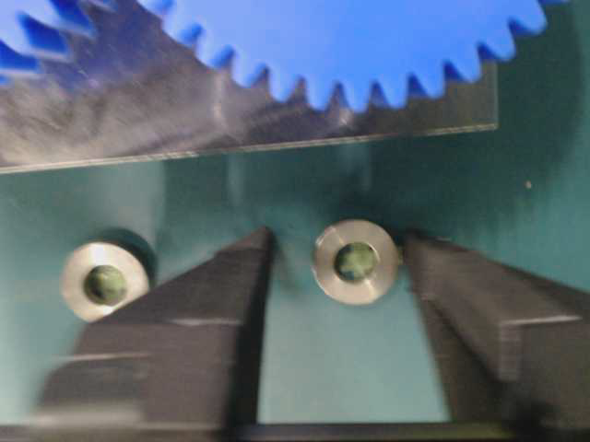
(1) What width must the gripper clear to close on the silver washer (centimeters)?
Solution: Around 2.4cm across.
